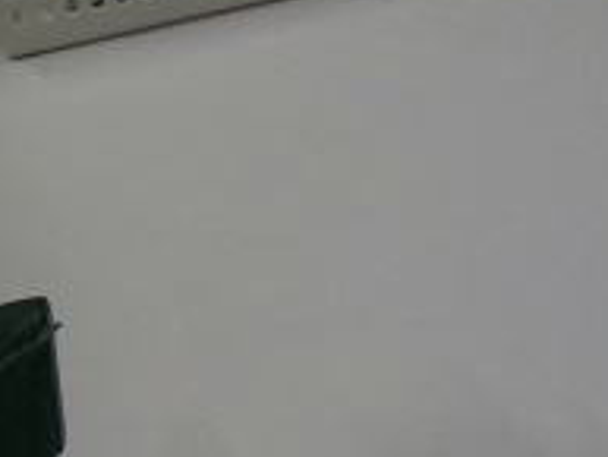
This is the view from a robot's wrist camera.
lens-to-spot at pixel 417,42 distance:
38 centimetres.
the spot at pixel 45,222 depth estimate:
25 centimetres.
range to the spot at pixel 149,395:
17 centimetres.
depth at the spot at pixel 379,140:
29 centimetres.
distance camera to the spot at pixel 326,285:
21 centimetres.
